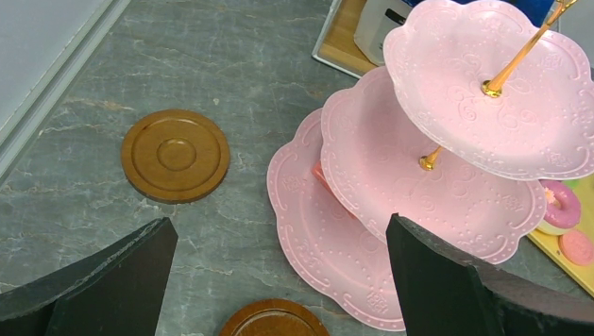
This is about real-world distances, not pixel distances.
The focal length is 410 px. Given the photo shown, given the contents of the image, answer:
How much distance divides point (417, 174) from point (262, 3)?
1.170ft

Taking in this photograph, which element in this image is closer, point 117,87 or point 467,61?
point 467,61

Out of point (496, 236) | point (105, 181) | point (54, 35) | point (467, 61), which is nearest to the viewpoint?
point (467, 61)

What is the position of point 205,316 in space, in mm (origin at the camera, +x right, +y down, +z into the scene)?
(-82, 133, 357)

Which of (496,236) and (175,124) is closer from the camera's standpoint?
(496,236)

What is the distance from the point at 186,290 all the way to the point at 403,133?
9.55 inches

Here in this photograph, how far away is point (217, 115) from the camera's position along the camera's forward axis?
0.466m

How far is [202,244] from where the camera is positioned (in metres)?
0.389

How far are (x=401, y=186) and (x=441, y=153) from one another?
54 mm

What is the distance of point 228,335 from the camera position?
13.57 inches

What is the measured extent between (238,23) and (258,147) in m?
0.197

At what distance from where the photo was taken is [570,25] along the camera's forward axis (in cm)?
64.9

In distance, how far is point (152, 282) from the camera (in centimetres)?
12.1

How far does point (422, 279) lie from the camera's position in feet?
0.377

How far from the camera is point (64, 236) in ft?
1.188

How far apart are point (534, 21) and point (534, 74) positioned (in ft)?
0.402

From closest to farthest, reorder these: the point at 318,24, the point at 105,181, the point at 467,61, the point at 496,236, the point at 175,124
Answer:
the point at 467,61, the point at 496,236, the point at 105,181, the point at 175,124, the point at 318,24

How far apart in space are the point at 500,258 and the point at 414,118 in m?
0.152

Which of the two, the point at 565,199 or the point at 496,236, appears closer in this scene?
the point at 496,236

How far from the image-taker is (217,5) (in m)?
0.554

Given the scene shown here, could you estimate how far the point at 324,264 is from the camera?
399mm

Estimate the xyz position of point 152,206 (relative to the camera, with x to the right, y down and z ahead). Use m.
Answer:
(-0.142, 0.038, 0.396)

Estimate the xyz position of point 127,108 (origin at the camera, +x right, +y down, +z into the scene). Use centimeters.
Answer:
(-18.7, -6.6, 44.4)
